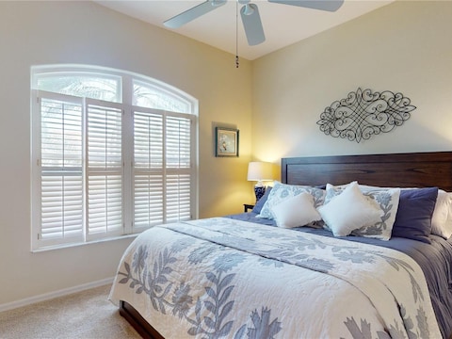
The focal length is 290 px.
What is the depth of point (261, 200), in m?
3.244
